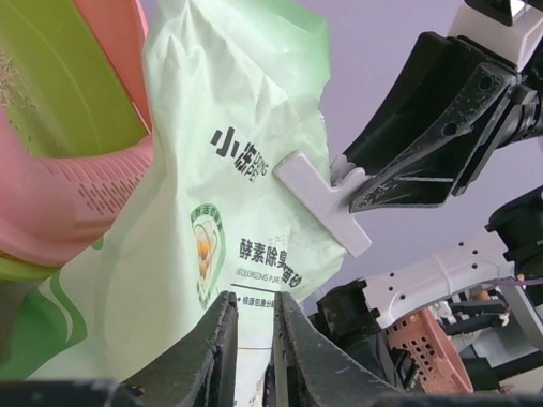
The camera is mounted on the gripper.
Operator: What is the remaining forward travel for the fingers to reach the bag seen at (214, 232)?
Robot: 6.2 cm.
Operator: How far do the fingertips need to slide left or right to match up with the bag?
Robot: 1.9 cm left.
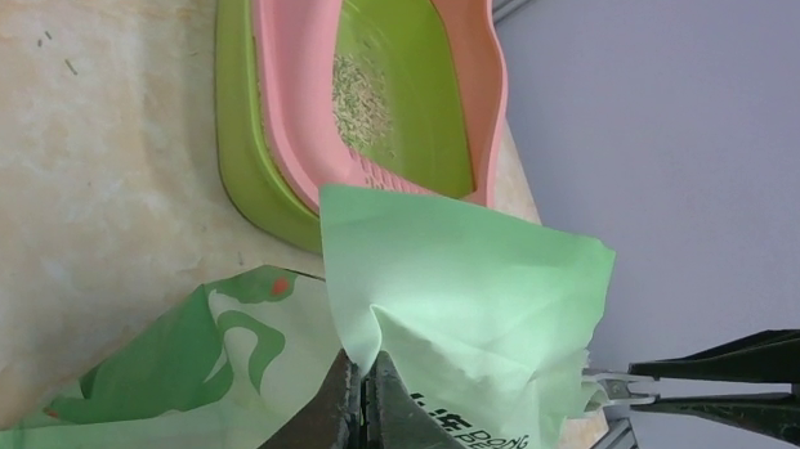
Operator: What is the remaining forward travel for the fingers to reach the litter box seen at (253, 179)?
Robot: 23.6 cm.
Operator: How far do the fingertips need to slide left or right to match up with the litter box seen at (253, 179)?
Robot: 8.1 cm left.
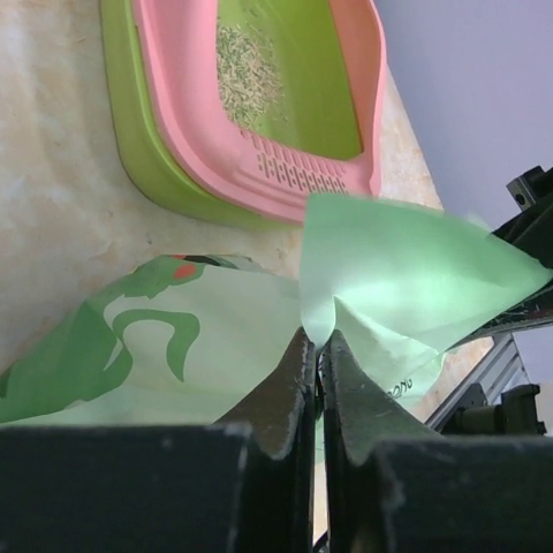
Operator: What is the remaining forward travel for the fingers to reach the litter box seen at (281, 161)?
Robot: 26.6 cm.
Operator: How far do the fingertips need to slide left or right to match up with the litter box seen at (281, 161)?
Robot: 3.5 cm left.
